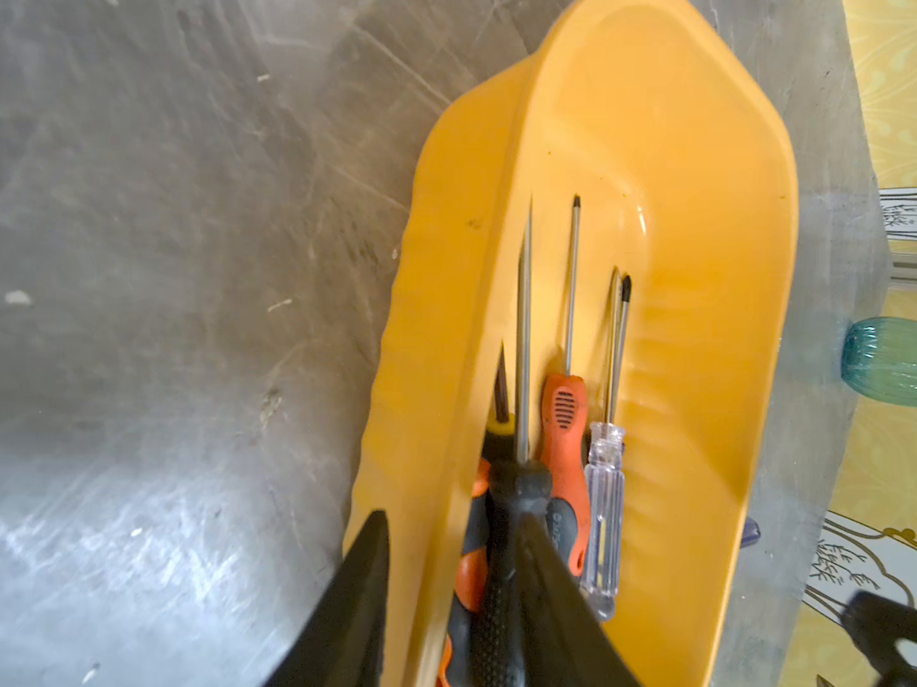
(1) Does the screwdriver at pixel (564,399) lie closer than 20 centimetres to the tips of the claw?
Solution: yep
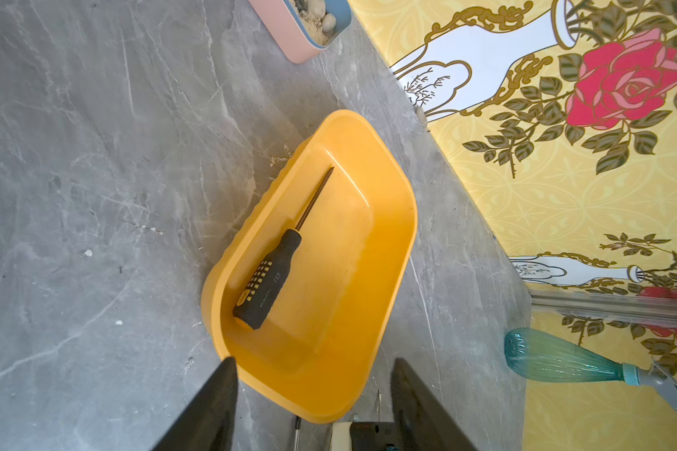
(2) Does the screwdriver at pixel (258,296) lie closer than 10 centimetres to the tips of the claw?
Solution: nope
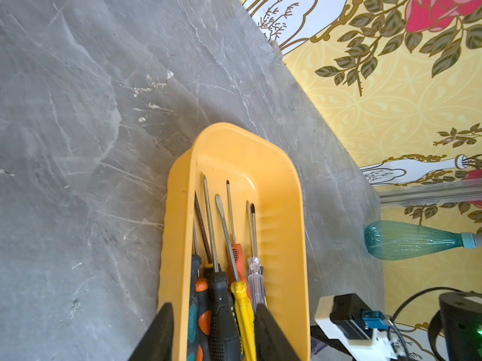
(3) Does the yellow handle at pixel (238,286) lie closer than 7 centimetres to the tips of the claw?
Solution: nope
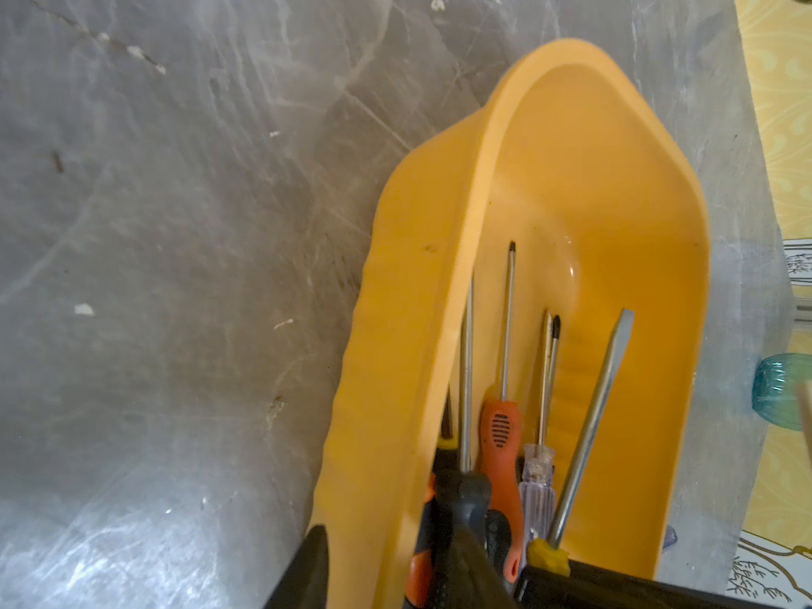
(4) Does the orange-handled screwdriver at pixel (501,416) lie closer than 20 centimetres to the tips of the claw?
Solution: yep
